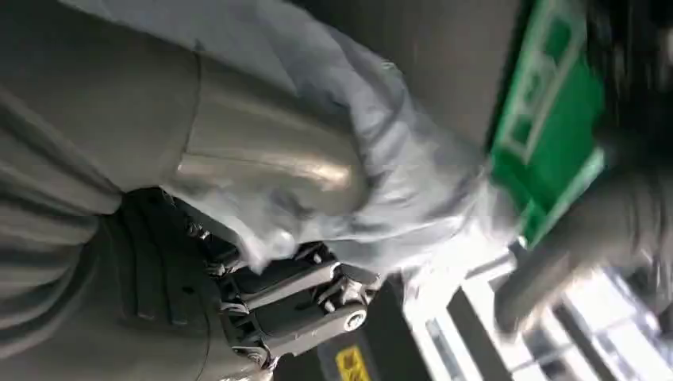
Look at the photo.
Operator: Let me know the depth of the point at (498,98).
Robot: approx. 33.0 cm
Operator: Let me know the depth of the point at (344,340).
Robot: approx. 33.4 cm
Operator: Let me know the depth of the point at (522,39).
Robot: approx. 27.7 cm
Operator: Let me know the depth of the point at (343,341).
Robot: approx. 33.5 cm
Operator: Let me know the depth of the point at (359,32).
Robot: approx. 20.9 cm
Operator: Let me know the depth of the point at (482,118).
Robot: approx. 34.7 cm
